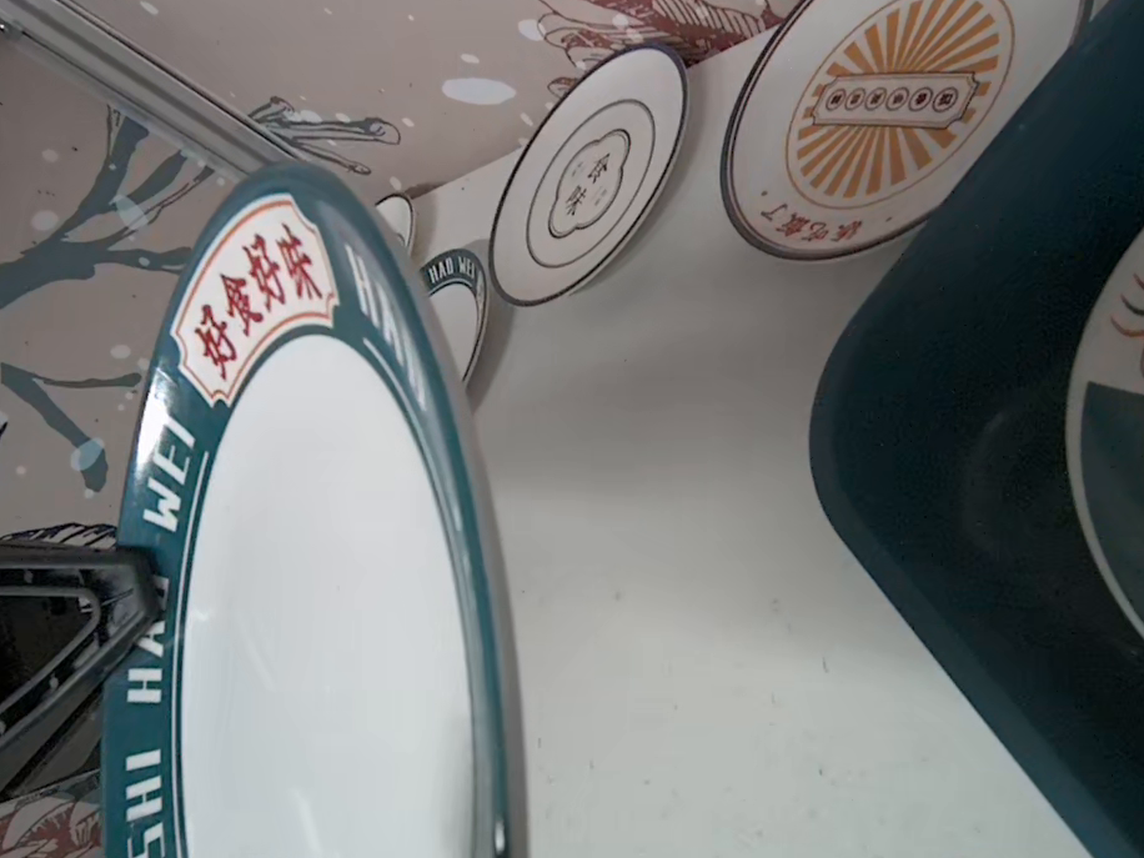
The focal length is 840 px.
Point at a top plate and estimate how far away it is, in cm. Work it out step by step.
Location: (588, 172)
Endpoints: (505, 296), (673, 54)
Size in the image = √((673 − 505)² + (296 − 54)²) = 295 px
Real size ≈ 17.8 cm
Distance from the camera = focal length × real size ÷ size in the image = 840 × 17.8 ÷ 295 = 50.7 cm
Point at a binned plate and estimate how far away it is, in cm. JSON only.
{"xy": [922, 43], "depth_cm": 38.6}
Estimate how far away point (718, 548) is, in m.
0.366
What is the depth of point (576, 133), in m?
0.587
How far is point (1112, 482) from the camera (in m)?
0.229
